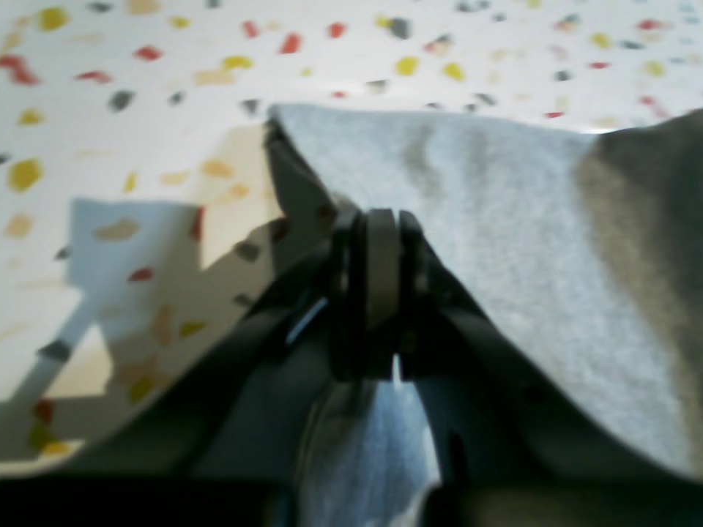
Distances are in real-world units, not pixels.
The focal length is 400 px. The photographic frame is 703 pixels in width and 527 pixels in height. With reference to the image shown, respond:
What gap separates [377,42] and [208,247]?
13.1cm

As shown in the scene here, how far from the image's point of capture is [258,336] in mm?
76

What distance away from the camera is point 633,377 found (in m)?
0.165

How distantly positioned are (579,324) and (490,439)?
13.1 cm

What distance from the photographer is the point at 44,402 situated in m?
0.141

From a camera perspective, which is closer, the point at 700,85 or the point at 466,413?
the point at 466,413

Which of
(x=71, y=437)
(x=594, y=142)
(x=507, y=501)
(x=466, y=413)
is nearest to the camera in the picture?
(x=507, y=501)

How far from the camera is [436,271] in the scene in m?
0.095

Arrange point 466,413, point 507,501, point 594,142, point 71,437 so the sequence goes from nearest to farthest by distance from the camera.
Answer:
point 507,501 < point 466,413 < point 71,437 < point 594,142

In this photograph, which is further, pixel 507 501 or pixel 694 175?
pixel 694 175

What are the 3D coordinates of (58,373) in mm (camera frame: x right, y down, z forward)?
(-103, 39, 144)

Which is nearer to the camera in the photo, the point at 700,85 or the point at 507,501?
the point at 507,501

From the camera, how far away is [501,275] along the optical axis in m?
0.168

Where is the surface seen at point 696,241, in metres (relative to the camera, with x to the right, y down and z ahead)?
(0.167, -0.010, 0.181)

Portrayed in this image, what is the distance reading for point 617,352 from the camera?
167 millimetres

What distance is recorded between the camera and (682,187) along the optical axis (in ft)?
0.609

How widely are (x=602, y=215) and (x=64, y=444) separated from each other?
0.781ft

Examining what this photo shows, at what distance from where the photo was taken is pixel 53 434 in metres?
0.139

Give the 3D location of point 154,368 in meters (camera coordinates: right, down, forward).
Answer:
(-0.072, 0.039, 0.149)

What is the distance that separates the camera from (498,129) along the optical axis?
7.29 inches

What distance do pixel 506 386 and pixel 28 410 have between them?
0.158 m

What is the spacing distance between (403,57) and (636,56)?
145 millimetres

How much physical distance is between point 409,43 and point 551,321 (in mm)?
153
